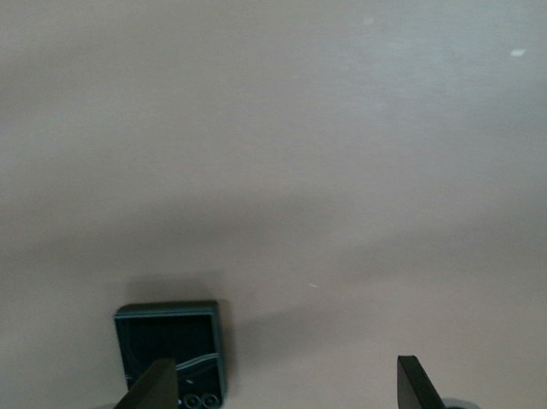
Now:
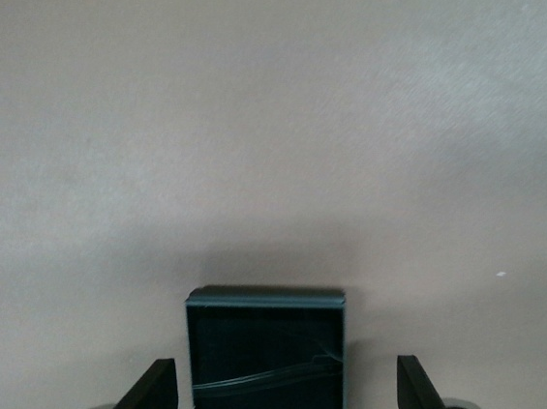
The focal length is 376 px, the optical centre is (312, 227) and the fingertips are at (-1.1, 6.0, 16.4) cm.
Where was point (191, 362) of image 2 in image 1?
[121, 354]
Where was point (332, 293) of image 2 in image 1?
[208, 304]
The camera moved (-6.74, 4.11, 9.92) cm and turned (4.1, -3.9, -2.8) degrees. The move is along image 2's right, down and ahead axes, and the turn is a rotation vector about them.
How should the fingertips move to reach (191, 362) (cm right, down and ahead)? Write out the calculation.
In image 1: (121, 354)
Lens distortion: small
Corrected for the turn = (121, 354) rotated by (-4.1, 3.9, 2.8) degrees = (141, 371)
Disparity in x = 141 - 191 = -50 px
Pixels from centre = 141 - 312 = -171 px
Depth = (focal length × move right - pixels from centre × move ahead) / disparity = (376 × (-6.74) - (-171) × 9.92) / (-50) = (-2534.24 - (-1696.32)) / (-50) = -837.92 / (-50) = 16.8 cm
Right of the camera = (x - centre x) × depth / focal length = (191 - 312) × 16.8 / 376 = -5.4 cm
Down from the camera = (y - centre y) × depth / focal length = (362 - 227) × 16.8 / 376 = 6.0 cm
Offset = (right, down, depth) - fingertips = (-5.4, 6.0, 16.8) - (-1.1, 6.0, 16.4) = (-4.3, 0.0, 0.4) cm
Between the fingers? maybe
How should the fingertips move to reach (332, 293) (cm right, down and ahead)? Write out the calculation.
In image 1: (208, 304)
Lens distortion: small
Corrected for the turn = (208, 304) rotated by (-4.1, 3.9, 2.8) degrees = (229, 326)
Disparity in x = 229 - 332 = -103 px
Pixels from centre = 229 - 312 = -83 px
Depth = (focal length × move right - pixels from centre × move ahead) / disparity = (376 × (-6.74) - (-83) × 9.92) / (-103) = (-2534.24 - (-823.36)) / (-103) = -1710.88 / (-103) = 16.6 cm
Right of the camera = (x - centre x) × depth / focal length = (332 - 312) × 16.6 / 376 = 0.9 cm
Down from the camera = (y - centre y) × depth / focal length = (293 - 227) × 16.6 / 376 = 2.9 cm
Offset = (right, down, depth) - fingertips = (0.9, 2.9, 16.6) - (-1.1, 6.0, 16.4) = (2.0, -3.1, 0.2) cm
Between the fingers? no
